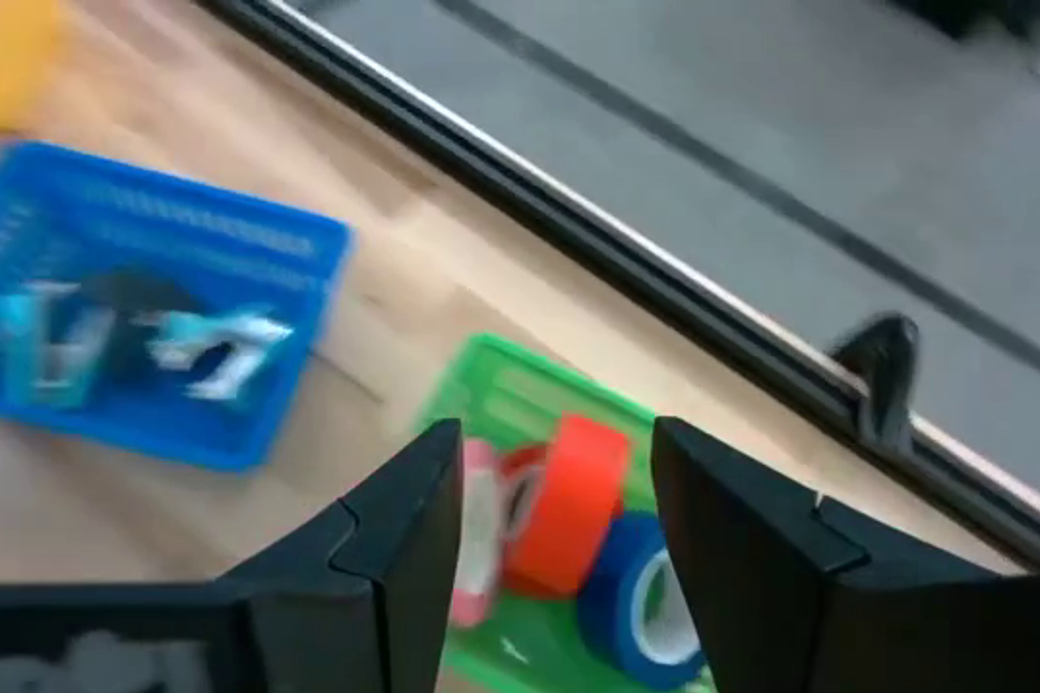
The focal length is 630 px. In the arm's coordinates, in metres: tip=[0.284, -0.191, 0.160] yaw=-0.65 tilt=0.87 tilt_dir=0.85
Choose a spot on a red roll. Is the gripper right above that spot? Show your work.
Red roll: at (572, 506)
Where the gripper would land: (504, 580)
Gap right in the picture ≈ 0.019 m
Gap up in the picture ≈ 0.017 m
Picture right, in the arm's axes = (cos(yaw), sin(yaw)) = (cos(-0.65), sin(-0.65)) = (0.796, -0.605)
Picture up, in the arm's axes = (-sin(yaw), cos(yaw)) = (0.605, 0.796)
Move = gap right × picture right + gap up × picture up = 0.019 × (0.796, -0.605) + 0.017 × (0.605, 0.796) = (0.025, 0.002) m
Goal = tip + move = (0.284, -0.191) + (0.025, 0.002) = (0.309, -0.189) m
Length of the move = √(0.025² + 0.002²) = 0.025 m
Lined up (within 0.02 m)? 0.025 ≥ 0.02, so no
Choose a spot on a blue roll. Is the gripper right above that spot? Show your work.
Blue roll: at (642, 593)
Where the gripper would land: (504, 580)
Gap right in the picture ≈ 0.048 m
Gap up in the picture ≈ -0.005 m
Picture right, in the arm's axes = (cos(yaw), sin(yaw)) = (cos(-0.65), sin(-0.65)) = (0.796, -0.605)
Picture up, in the arm's axes = (-sin(yaw), cos(yaw)) = (0.605, 0.796)
Move = gap right × picture right + gap up × picture up = 0.048 × (0.796, -0.605) + (-0.005) × (0.605, 0.796) = (0.035, -0.033) m
Goal = tip + move = (0.284, -0.191) + (0.035, -0.033) = (0.319, -0.224) m
Length of the move = √(0.035² + (-0.033)²) = 0.048 m
Lined up (within 0.02 m)? 0.048 ≥ 0.02, so no
